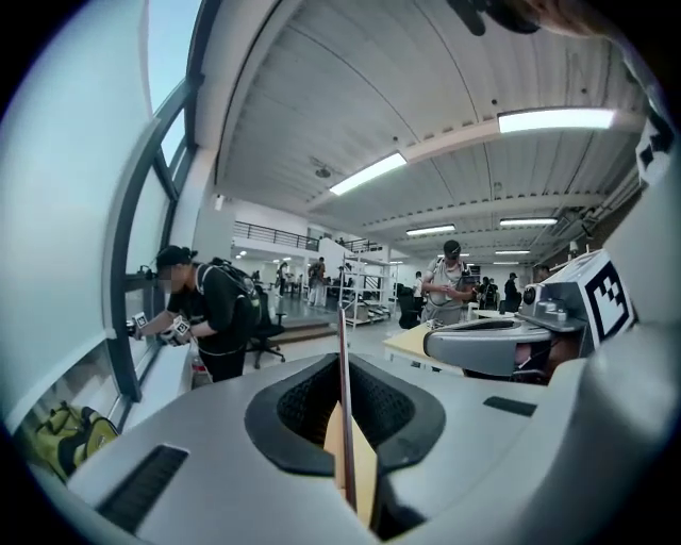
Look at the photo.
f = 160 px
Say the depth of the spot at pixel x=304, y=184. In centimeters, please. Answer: 262.6 cm
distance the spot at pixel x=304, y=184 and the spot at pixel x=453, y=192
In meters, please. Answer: 2.644 m
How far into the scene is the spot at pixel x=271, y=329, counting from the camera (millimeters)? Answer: 2045 mm
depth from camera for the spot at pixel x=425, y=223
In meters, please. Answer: 3.568 m
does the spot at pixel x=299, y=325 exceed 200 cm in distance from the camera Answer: yep
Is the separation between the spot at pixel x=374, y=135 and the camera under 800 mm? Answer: nope
